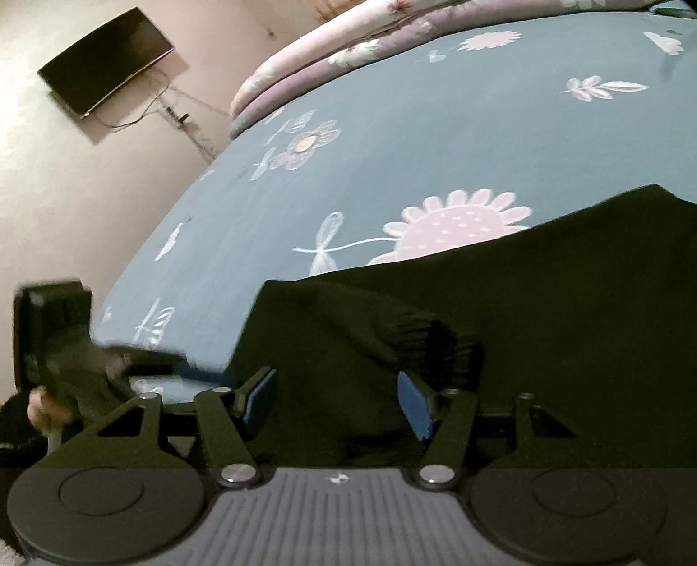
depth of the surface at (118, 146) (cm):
135
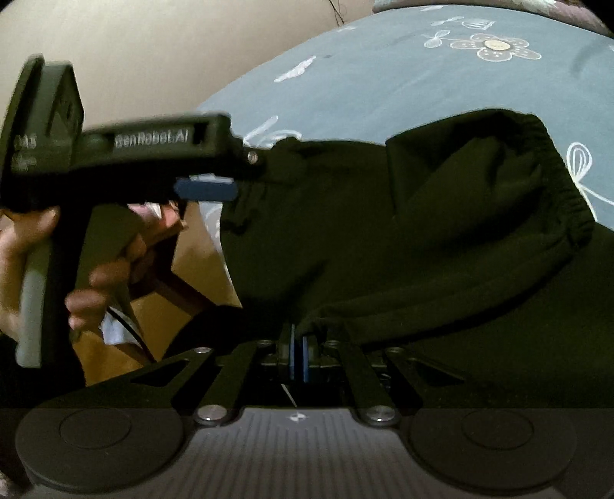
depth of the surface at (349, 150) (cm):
26
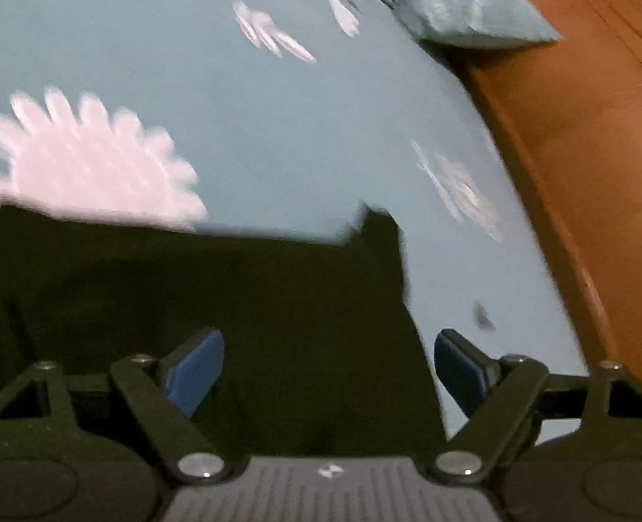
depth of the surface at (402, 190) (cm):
49
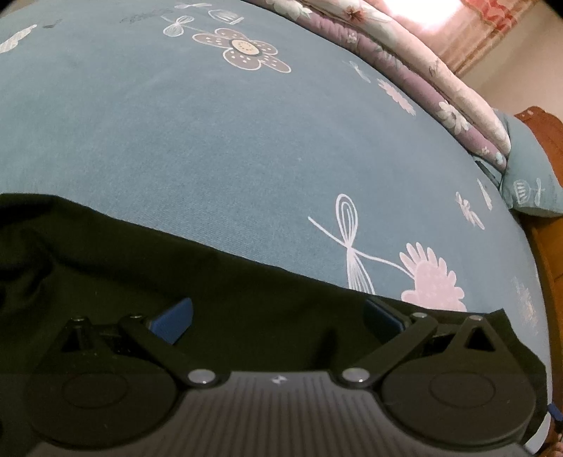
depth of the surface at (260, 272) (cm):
16
